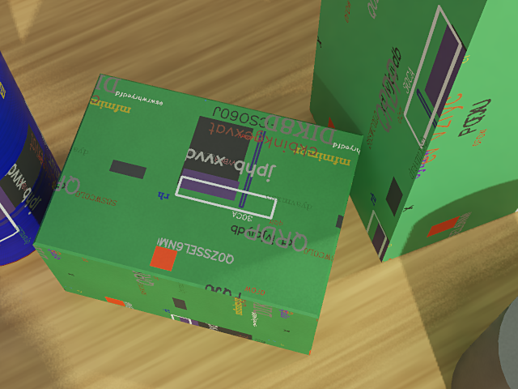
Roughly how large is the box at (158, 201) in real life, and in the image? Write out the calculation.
True span ≈ 9.0 cm
Edge pixels: (59, 177), (335, 245)
Span in pixels = sqrt((335 - 59)^2 + (245 - 177)^2) = 284 px
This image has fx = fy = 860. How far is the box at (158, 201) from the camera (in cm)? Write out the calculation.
Depth = focal length * true span / span in pixels = 860 * 9.0 / 284 = 27.3 cm
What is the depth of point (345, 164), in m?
0.27
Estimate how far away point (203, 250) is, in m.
0.26
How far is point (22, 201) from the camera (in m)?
0.28
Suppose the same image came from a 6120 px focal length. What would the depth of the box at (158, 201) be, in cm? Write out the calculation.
Depth = focal length * true span / span in pixels = 6120 * 9.0 / 284 = 193.9 cm
